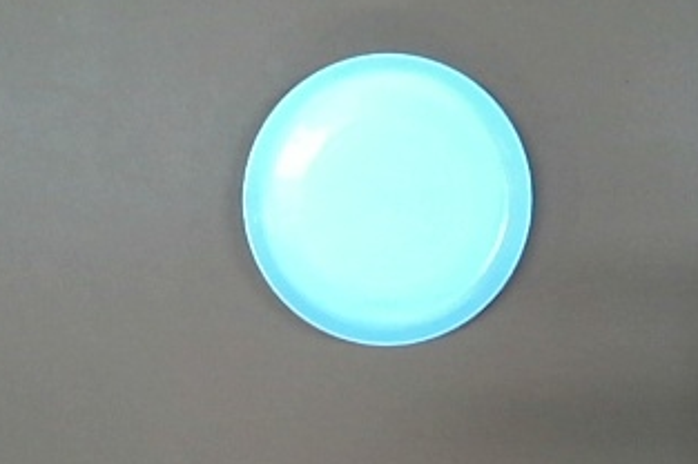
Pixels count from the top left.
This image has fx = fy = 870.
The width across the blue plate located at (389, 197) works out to 7.3 in.
